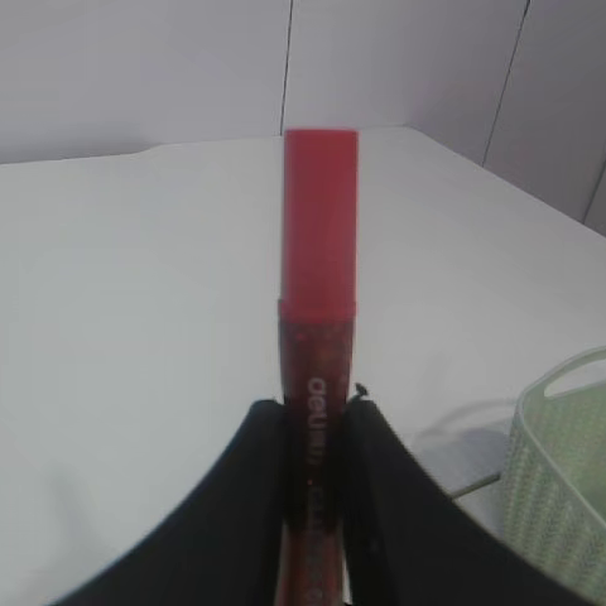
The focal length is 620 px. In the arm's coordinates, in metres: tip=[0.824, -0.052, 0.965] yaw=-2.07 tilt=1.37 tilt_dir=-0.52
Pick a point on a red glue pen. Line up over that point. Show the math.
Red glue pen: at (321, 253)
Spot straight below the gripper: (313, 445)
Error right in the picture ≈ -0.004 m
Error up in the picture ≈ 0.003 m
Picture right, in the arm's axes = (cos(yaw), sin(yaw)) = (cos(-2.07), sin(-2.07)) = (-0.479, -0.878)
Picture up, in the arm's axes = (-sin(yaw), cos(yaw)) = (0.878, -0.479)
Move = error right × picture right + error up × picture up = -0.004 × (-0.479, -0.878) + 0.003 × (0.878, -0.479) = (0.005, 0.002) m
Goal = tip + move = (0.824, -0.052) + (0.005, 0.002) = (0.829, -0.050) m
Length of the move = √(0.005² + 0.002²) = 0.005 m
Already lined up (within 0.02 m)? 0.005 < 0.02, so yes
